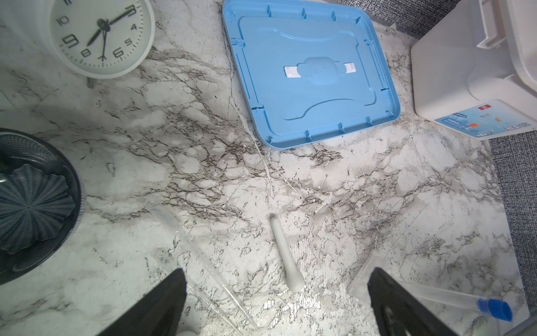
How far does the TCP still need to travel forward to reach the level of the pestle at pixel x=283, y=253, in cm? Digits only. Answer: 12.8
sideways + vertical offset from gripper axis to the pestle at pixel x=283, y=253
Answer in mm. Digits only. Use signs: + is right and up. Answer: (13, -126)
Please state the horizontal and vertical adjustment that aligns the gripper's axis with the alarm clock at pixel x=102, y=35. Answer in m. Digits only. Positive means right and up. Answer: (-0.173, 0.119)
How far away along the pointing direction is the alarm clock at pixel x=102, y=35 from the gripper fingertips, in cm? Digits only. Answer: 16.8
